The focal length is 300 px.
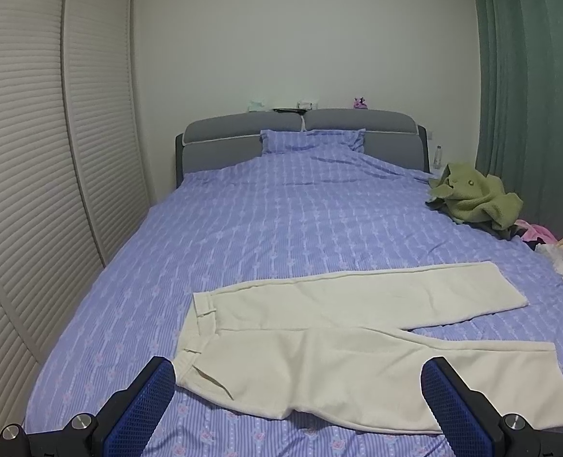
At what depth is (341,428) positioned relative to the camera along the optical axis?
1.375ft

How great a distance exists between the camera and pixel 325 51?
2.085 meters

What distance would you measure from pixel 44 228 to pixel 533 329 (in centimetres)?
202.4

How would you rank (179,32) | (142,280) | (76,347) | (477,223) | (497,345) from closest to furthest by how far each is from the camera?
(497,345), (76,347), (142,280), (477,223), (179,32)

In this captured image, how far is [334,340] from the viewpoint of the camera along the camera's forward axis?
1.881ft

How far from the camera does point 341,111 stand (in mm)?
2118

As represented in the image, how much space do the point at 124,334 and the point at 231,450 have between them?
0.429m

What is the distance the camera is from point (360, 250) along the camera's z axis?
36.76 inches

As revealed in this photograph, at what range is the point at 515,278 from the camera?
0.743 m

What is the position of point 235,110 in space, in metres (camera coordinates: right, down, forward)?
(-0.374, -0.971, 2.272)

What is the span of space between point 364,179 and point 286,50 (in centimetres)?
131.6

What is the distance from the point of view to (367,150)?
199.0cm

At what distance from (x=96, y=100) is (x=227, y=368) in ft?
6.510

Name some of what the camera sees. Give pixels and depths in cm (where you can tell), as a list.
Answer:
- cream pants [350,333]: 58.0 cm
- grey headboard [224,140]: 207.9 cm
- matching pillow [311,140]: 198.4 cm
- louvered wardrobe doors [11,164]
- green garment [476,195]: 112.9 cm
- green curtain [539,72]

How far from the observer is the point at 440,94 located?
6.993 feet

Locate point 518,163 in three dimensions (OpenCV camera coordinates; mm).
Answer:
(1745, -578, 1682)

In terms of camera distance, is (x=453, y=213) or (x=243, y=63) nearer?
(x=453, y=213)

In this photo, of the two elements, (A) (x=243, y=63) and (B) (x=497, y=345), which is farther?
(A) (x=243, y=63)
